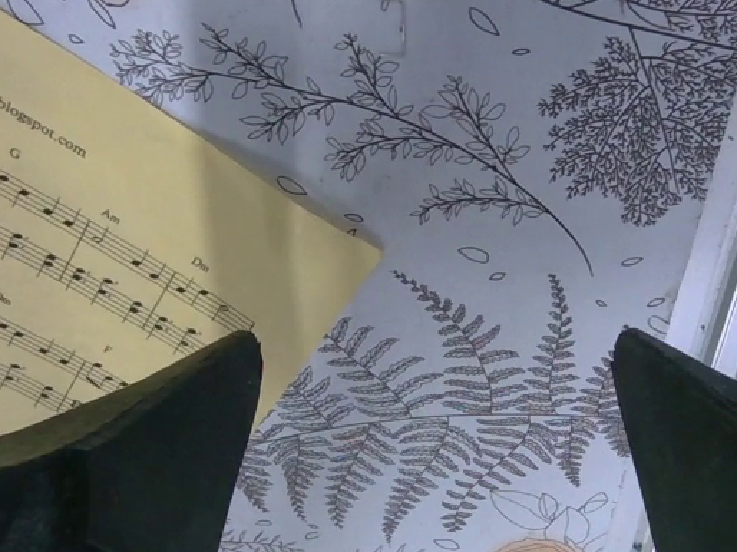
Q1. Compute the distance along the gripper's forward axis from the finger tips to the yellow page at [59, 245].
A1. 1.1 inches

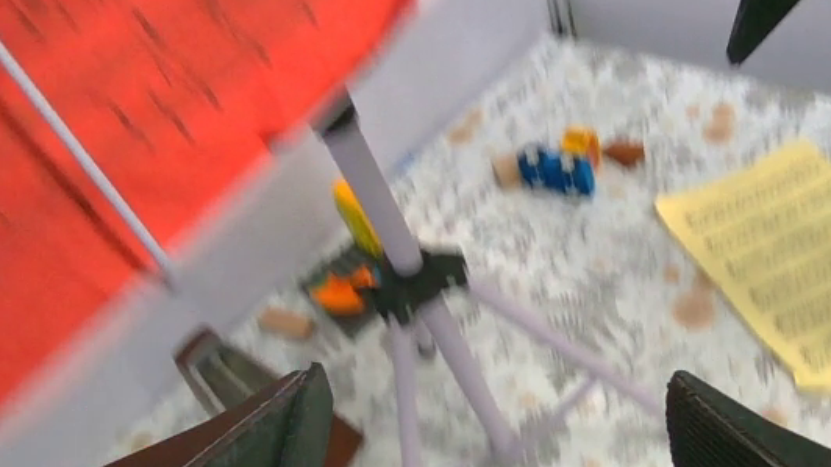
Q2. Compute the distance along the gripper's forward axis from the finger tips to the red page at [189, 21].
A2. 4.0 inches

